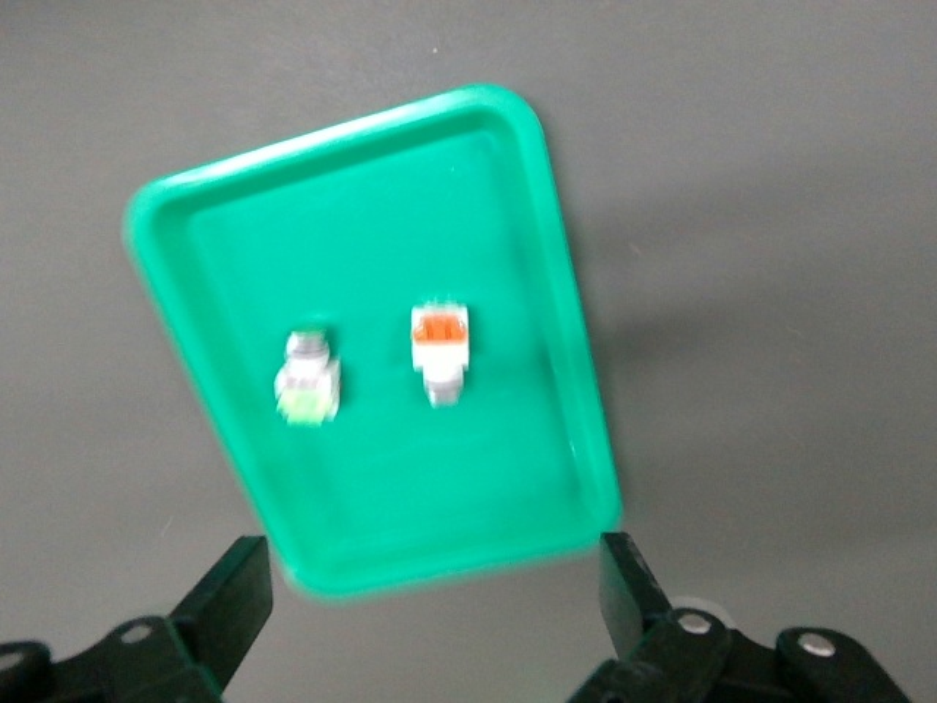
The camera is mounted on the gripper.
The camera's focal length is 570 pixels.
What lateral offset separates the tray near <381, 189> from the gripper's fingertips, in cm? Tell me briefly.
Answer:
Probably 4.9 cm to the left.
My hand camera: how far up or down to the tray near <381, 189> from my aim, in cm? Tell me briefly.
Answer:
Should be 15.3 cm up.
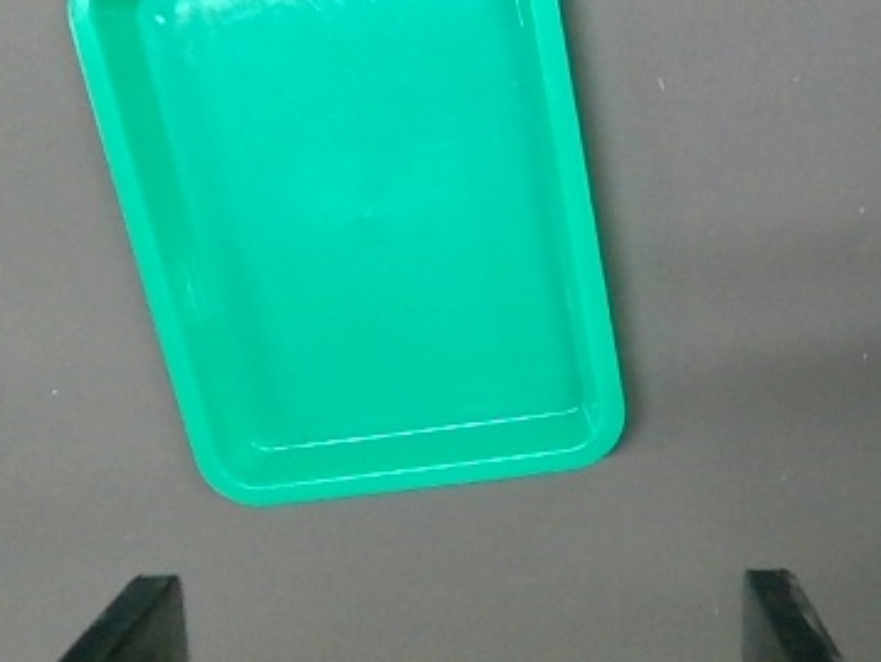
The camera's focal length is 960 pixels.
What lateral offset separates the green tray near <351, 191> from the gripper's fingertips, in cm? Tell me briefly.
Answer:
Probably 9.3 cm to the left.
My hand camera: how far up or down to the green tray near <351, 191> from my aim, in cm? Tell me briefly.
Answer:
Should be 7.6 cm up.
